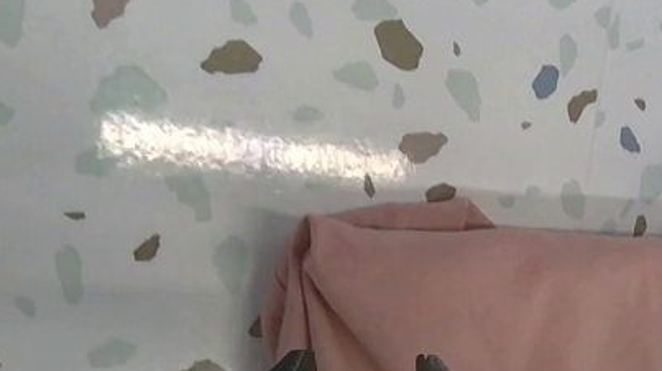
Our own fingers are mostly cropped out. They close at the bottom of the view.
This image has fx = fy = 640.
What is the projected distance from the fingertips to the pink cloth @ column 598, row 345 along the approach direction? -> Approx. 6.3 cm
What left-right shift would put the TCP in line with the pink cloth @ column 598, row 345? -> 8.8 cm to the right
